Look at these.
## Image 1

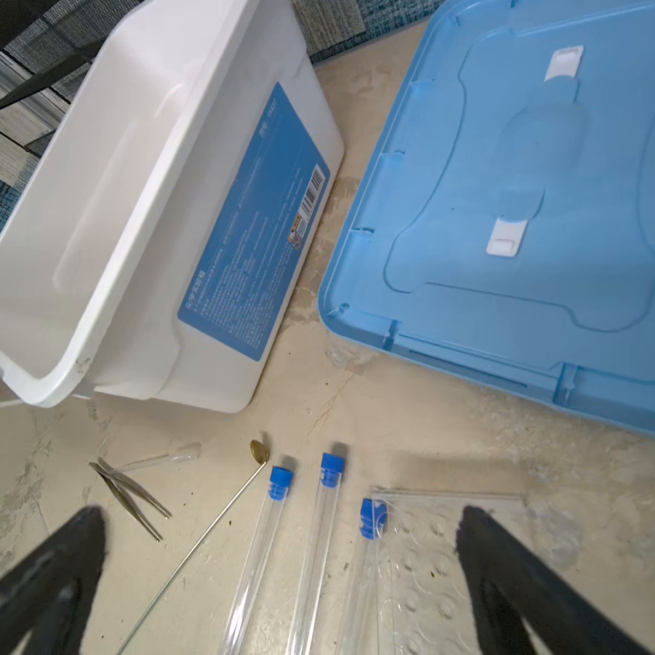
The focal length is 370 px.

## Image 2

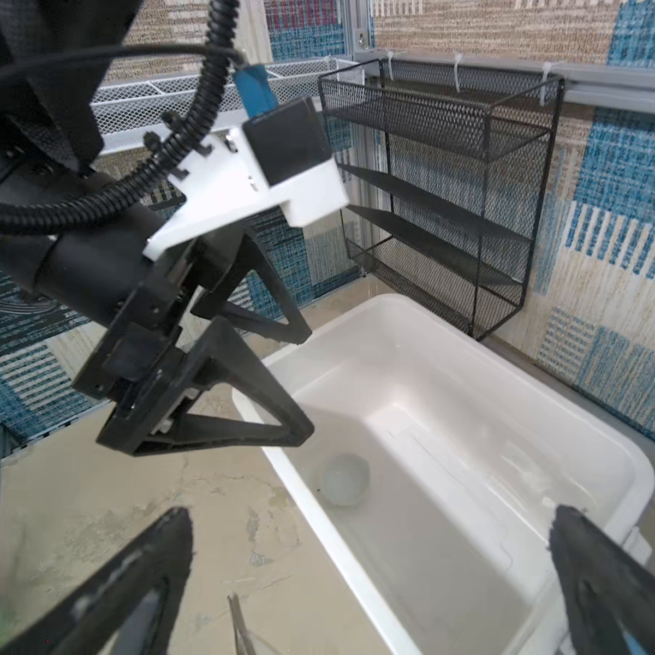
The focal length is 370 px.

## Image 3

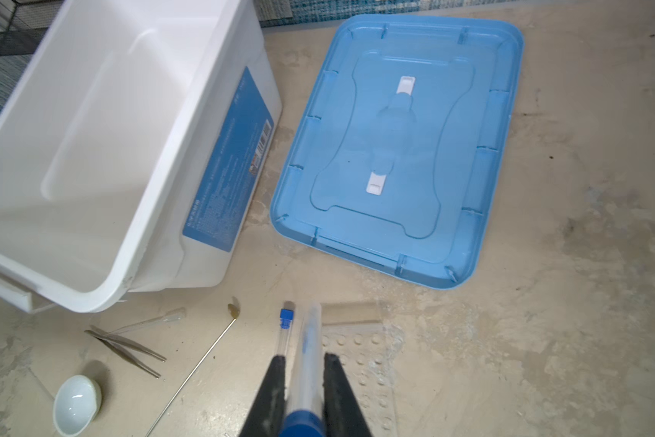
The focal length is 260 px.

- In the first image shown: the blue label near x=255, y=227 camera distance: 11 in
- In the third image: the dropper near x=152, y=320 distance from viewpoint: 14 in
